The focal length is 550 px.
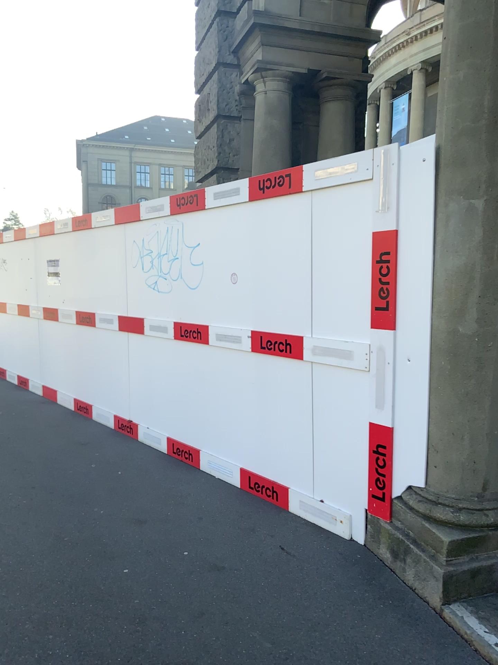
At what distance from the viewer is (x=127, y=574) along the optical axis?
2773mm

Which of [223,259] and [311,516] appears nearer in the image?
[311,516]

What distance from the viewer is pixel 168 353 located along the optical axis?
4594 mm

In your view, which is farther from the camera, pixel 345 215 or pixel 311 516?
pixel 311 516

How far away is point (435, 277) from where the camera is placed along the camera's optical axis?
261 centimetres

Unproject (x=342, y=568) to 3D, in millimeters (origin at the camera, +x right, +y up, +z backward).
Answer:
(481, -1241, -2811)

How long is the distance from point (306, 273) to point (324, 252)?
176 millimetres

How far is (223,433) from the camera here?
4.05 metres

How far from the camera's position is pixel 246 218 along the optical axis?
3.66 meters

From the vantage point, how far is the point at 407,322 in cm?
272

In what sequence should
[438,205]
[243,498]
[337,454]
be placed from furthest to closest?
[243,498], [337,454], [438,205]

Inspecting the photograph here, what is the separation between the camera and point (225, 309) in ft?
12.9

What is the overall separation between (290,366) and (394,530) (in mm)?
1116

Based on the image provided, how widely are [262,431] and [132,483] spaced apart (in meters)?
1.04

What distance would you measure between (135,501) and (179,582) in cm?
103

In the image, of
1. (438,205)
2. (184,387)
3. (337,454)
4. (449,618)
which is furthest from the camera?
(184,387)

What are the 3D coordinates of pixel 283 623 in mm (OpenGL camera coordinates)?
(149, -1281, -2371)

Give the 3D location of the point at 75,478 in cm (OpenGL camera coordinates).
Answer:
(-126, -112, -403)

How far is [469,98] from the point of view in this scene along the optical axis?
2.44m

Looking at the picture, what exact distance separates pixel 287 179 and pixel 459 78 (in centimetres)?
113

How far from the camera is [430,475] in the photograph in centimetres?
271

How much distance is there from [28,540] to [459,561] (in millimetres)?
2285

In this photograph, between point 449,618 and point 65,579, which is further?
point 65,579
